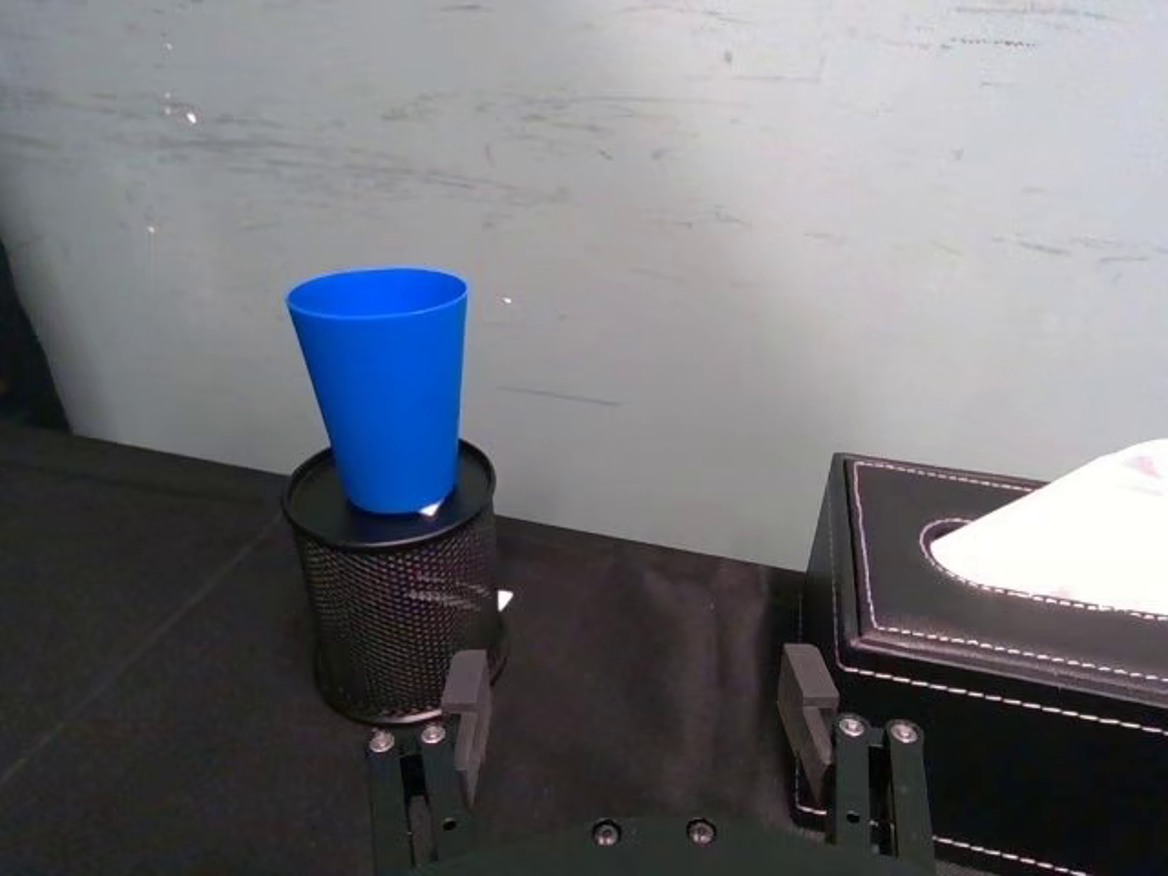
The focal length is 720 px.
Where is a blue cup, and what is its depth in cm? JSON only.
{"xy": [378, 329], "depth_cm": 23.0}
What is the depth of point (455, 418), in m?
0.270
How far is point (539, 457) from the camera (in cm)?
74.1
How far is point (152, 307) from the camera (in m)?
0.803
